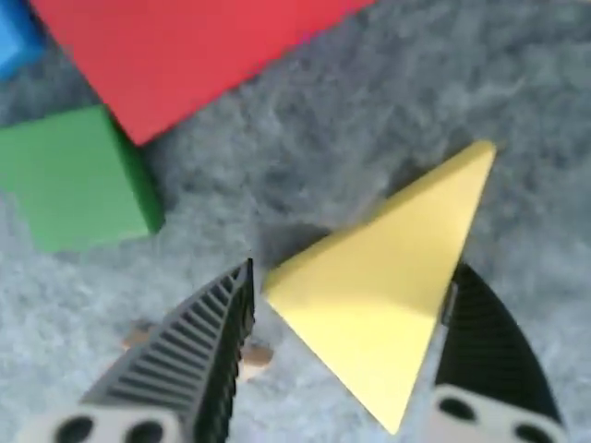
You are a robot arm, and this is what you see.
Say the depth of pixel (x=114, y=372). [mm] Roughly is fine.
That's 83 mm.
How far away does pixel (x=50, y=23) sit from the point where this was shot? [mm] Roughly is fine.
91 mm.
How far are pixel (x=367, y=348) and pixel (x=114, y=372) from each other? [mm] Roughly is fine.
Best guess: 68 mm.
What's the range from the camera to pixel (x=347, y=193)? [mm] Roughly is fine.
I'd say 110 mm.
Distance of pixel (x=421, y=258) from the lens? [mm] Roughly is fine.
It's 108 mm away.
At what distance from the camera does pixel (x=338, y=87) appear? [mm] Roughly is fine.
Somewhere near 99 mm.
